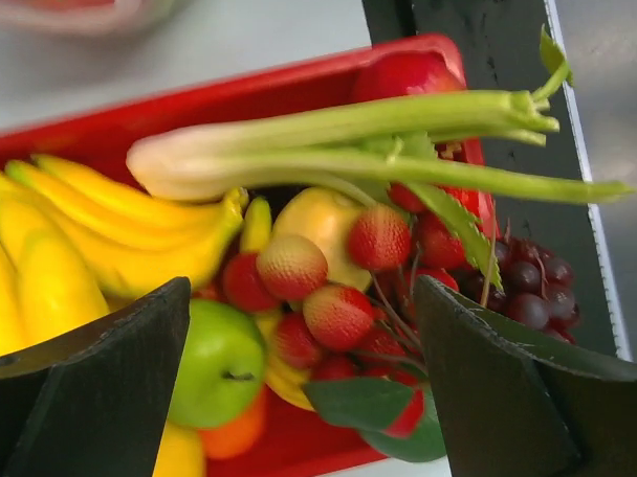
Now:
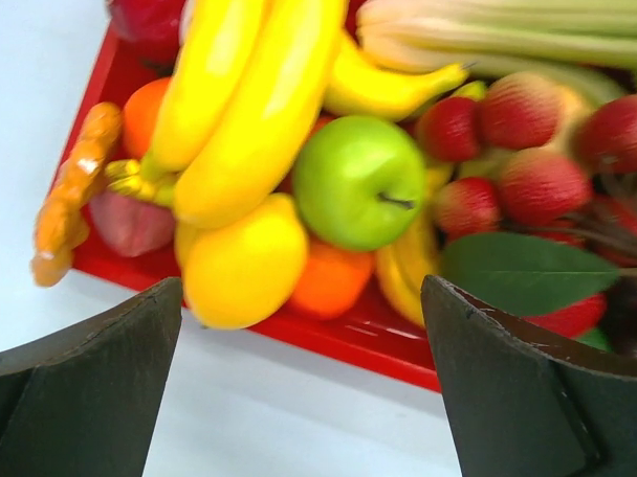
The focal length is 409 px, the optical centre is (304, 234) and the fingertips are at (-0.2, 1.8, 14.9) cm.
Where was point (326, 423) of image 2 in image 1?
out of view
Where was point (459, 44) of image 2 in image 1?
[227, 174]
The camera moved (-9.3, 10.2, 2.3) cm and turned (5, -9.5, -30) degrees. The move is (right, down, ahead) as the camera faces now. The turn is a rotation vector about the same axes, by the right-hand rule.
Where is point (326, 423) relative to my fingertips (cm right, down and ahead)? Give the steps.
In image 1: out of view, so can't triangulate
Depth by eye: about 32.8 cm
Right of the camera: about 1.8 cm
Down from the camera: about 15.4 cm
From the fingertips = (right, down, depth) - fingertips = (1.8, 15.4, 32.8) - (-0.2, 1.8, 14.9) = (2.0, 13.6, 17.9) cm
Between the fingers? no
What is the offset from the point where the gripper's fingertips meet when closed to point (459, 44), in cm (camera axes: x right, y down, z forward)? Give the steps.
In image 1: (227, 174)
Lens distortion: small
With the camera's turn undone = (227, 174) rotated by (-5, 9.5, 30) degrees = (323, 197)
Parallax in y = 197 - 44 = 153 px
Pixels from centre = 197 - 234 = -37 px
Depth = (focal length * move down - pixels from centre * move ahead) / parallax = (409 * 10.2 - (-37) * 2.3) / 153 = (4171.8 - (-85.1)) / 153 = 4256.9 / 153 = 27.8 cm
Right of the camera: about 10.7 cm
Down from the camera: about -13.1 cm
From the fingertips = (right, down, depth) - fingertips = (10.7, -13.1, 27.8) - (-0.2, 1.8, 14.9) = (10.9, -14.9, 12.9) cm
Between the fingers? no
